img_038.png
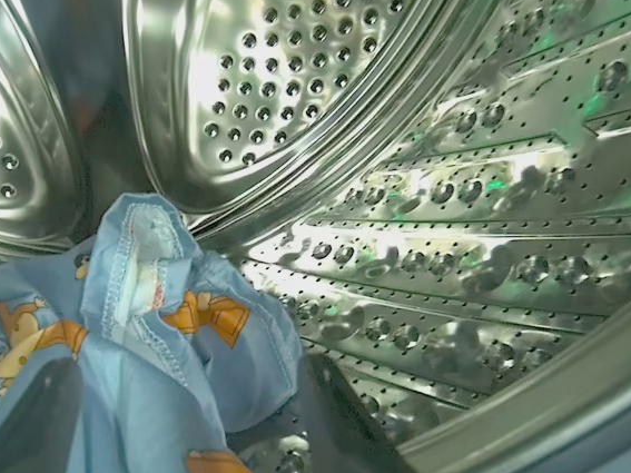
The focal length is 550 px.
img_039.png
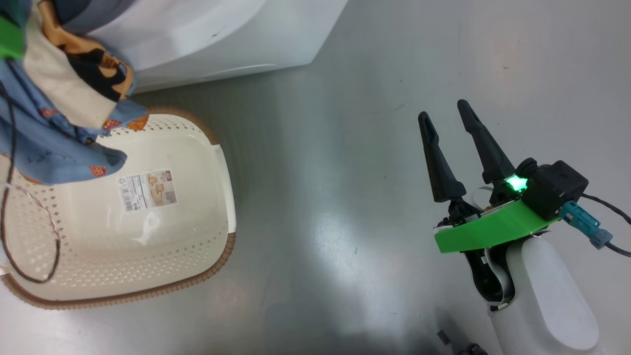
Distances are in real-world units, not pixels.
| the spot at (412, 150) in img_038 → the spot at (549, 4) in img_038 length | 9.6 centimetres |
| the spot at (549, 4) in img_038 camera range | 29.7 centimetres |
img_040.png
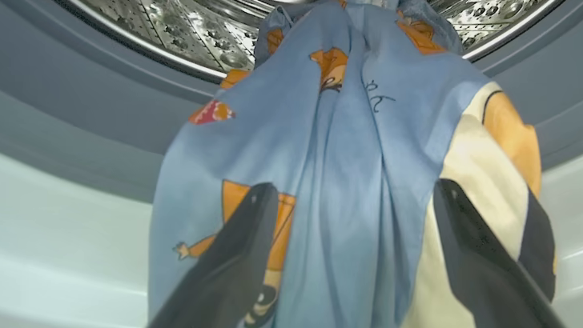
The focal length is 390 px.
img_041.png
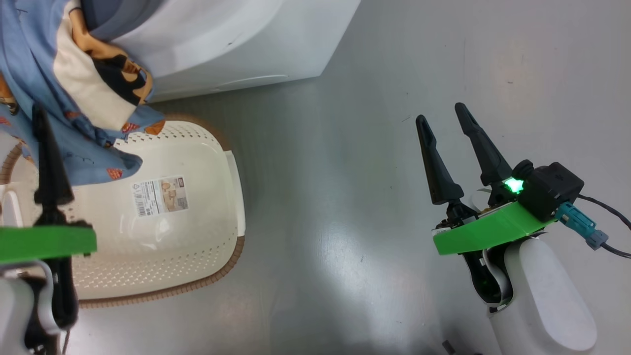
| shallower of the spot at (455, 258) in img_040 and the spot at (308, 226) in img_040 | The spot at (455, 258) in img_040 |
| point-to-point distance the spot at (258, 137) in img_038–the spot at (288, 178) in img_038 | 3.4 centimetres |
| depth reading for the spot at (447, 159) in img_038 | 32.4 centimetres |
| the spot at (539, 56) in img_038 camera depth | 29.8 centimetres |
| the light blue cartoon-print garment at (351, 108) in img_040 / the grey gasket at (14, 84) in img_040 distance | 11.5 centimetres |
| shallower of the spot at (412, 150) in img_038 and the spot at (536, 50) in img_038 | The spot at (536, 50) in img_038 |
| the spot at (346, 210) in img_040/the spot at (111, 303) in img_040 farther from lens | The spot at (111, 303) in img_040 |
